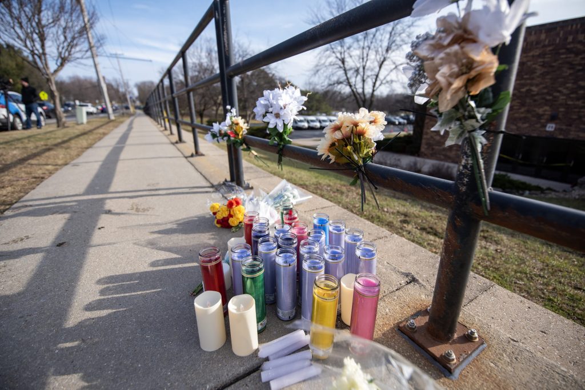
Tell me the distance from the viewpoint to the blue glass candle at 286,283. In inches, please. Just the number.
34.1

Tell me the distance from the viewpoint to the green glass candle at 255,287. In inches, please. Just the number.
33.3

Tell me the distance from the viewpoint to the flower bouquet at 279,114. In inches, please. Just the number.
47.3

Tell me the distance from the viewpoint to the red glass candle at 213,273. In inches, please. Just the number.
36.0

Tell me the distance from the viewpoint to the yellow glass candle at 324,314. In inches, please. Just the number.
30.7

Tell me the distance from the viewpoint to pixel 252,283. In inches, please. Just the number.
33.1

